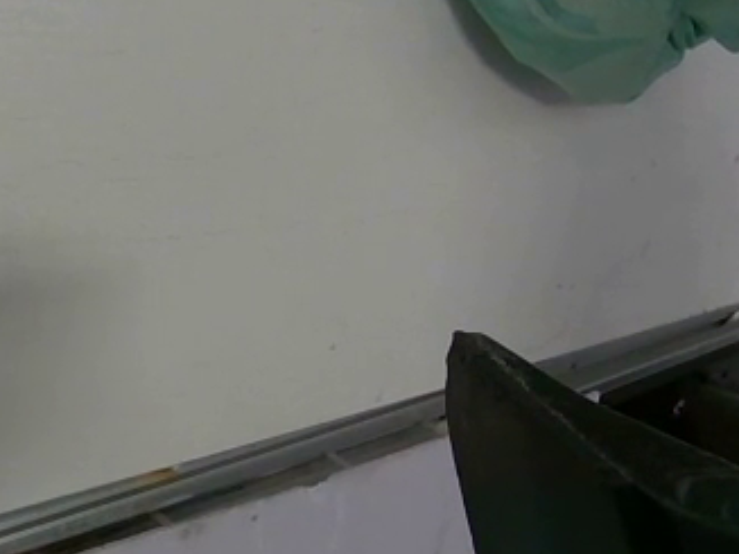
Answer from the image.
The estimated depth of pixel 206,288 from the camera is 31.5 centimetres.
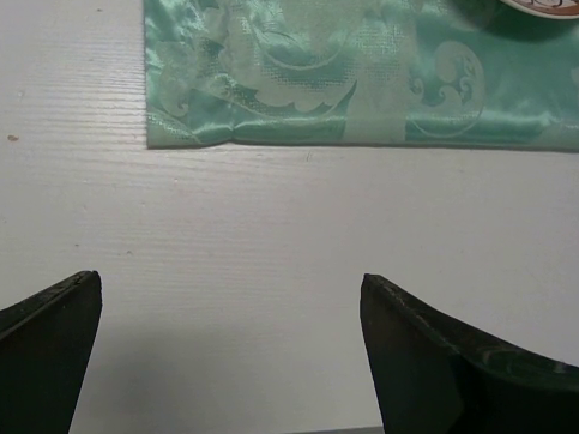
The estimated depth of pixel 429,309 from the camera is 11.3 centimetres.
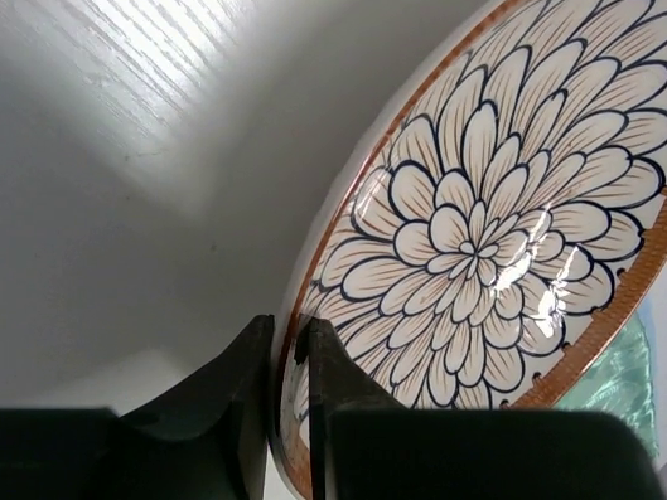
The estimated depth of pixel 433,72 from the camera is 11.4 centimetres.
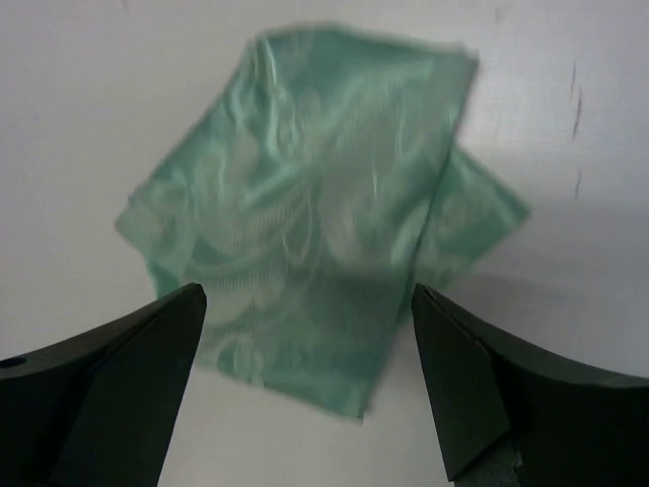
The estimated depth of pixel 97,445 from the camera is 8.0 centimetres.
